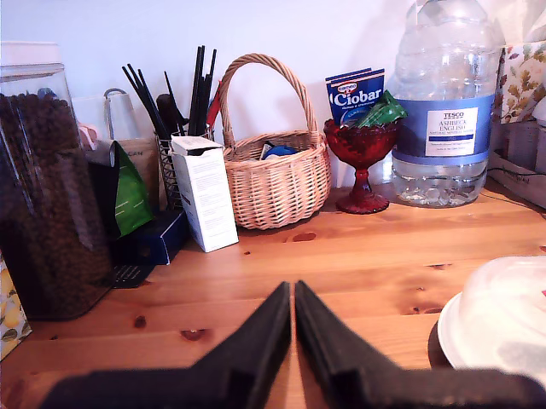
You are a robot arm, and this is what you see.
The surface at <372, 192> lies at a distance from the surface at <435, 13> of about 304 millimetres.
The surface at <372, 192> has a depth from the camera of 725 millimetres.
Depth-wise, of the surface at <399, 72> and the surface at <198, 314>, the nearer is the surface at <198, 314>.
